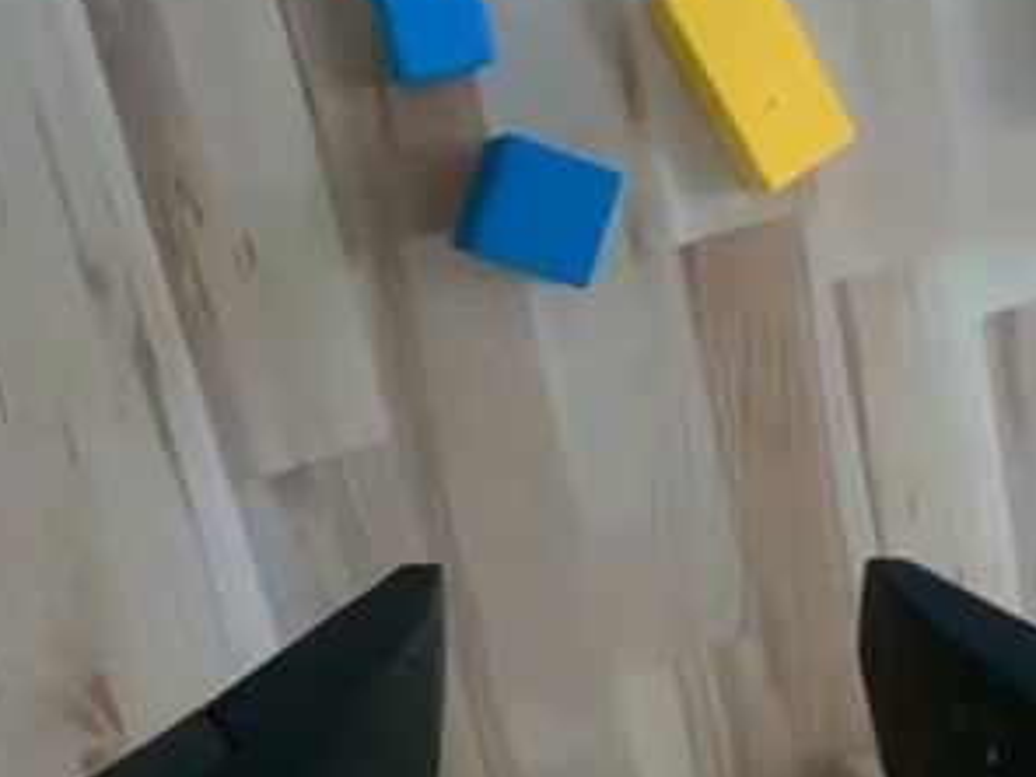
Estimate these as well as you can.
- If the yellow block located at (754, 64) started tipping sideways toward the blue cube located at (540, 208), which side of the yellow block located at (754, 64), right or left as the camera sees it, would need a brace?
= left
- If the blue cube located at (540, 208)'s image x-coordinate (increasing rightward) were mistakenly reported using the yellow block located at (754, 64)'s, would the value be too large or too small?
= too large
